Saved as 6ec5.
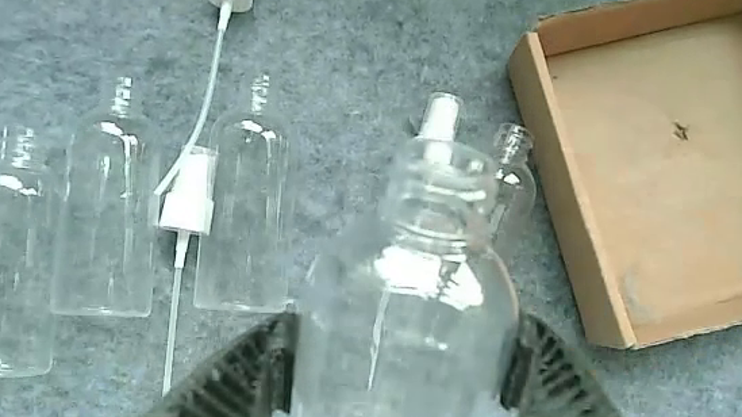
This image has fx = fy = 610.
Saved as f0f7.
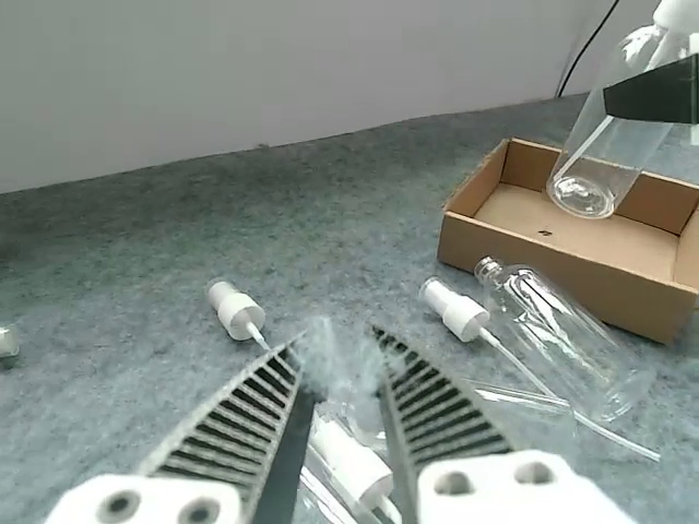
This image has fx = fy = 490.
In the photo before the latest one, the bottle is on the left.
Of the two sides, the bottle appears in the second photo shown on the right.
